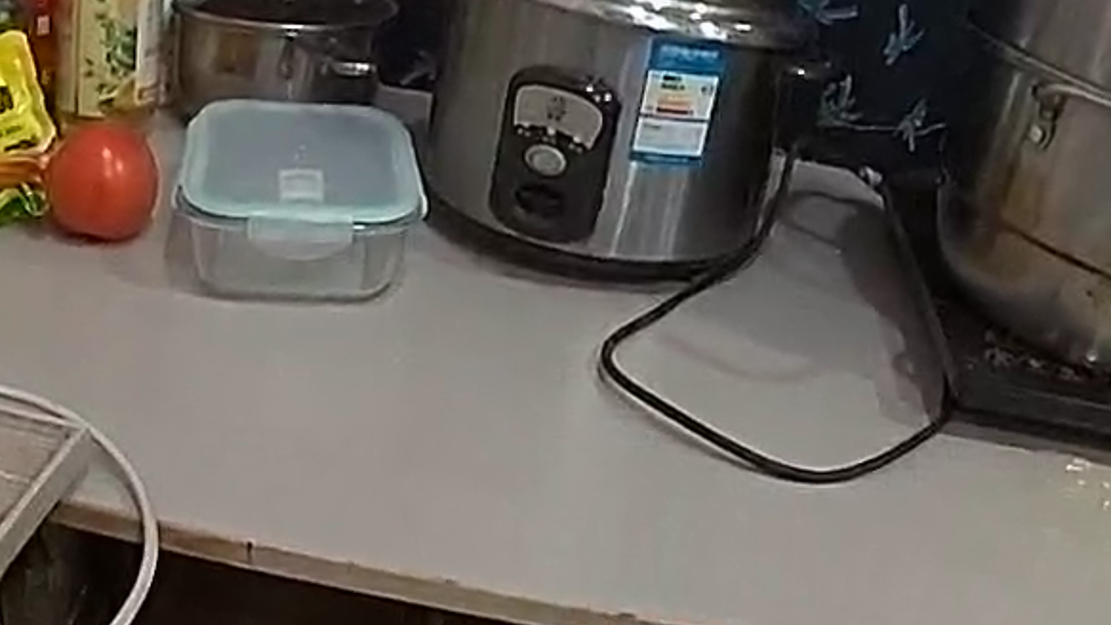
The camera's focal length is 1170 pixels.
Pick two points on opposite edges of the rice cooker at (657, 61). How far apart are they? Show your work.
True size ≈ 24.5 cm
Opposite edges: (447, 30), (814, 84)
Apparent size = sqrt((814 - 447)^2 + (84 - 30)^2) = 371 px
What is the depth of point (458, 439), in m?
0.59
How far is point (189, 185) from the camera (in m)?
0.64
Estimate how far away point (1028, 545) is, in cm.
60.6
